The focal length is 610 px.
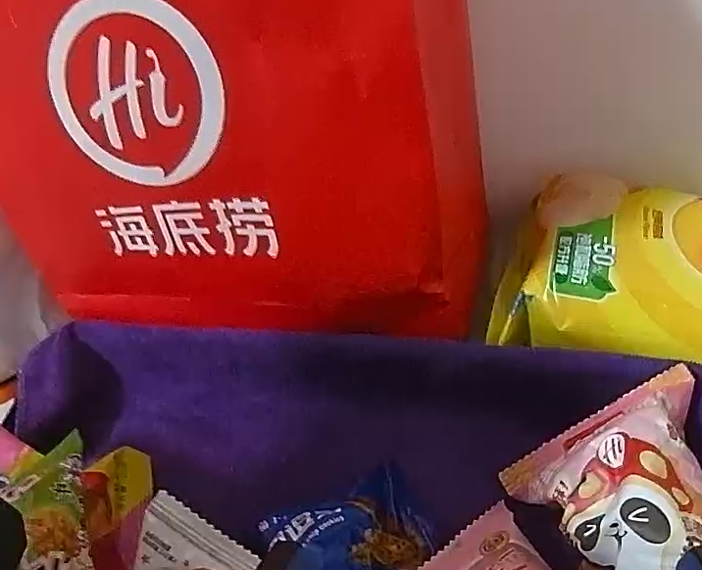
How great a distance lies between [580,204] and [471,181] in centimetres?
5.4

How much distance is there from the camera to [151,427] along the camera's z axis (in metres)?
0.28

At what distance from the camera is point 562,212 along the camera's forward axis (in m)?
0.27

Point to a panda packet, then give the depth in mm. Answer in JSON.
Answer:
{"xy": [622, 513], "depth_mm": 147}

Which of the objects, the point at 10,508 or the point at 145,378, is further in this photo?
the point at 145,378

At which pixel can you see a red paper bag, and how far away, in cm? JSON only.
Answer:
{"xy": [210, 102], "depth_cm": 20.4}

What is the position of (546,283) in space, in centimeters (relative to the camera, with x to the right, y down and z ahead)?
(8.0, -0.2, 24.2)

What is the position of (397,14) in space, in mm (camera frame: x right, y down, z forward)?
(9, -78, 161)

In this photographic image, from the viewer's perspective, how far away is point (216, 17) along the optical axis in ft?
0.59

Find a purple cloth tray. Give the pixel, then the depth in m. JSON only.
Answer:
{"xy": [308, 405], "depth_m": 0.265}

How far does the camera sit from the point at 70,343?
29.9 cm

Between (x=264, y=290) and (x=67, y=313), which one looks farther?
(x=67, y=313)

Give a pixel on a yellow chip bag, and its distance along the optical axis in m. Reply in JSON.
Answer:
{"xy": [700, 288], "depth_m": 0.227}

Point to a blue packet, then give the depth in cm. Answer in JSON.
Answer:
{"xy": [357, 533], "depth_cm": 19.8}

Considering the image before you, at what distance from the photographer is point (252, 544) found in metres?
0.22

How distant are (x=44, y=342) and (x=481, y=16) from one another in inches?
10.78

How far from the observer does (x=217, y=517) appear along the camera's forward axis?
0.779 feet

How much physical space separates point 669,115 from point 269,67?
19.6 cm

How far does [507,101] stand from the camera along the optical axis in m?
0.29

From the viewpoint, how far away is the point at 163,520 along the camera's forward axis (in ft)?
0.55

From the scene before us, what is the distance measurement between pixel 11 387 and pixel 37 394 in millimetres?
91

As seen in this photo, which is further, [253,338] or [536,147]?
[536,147]
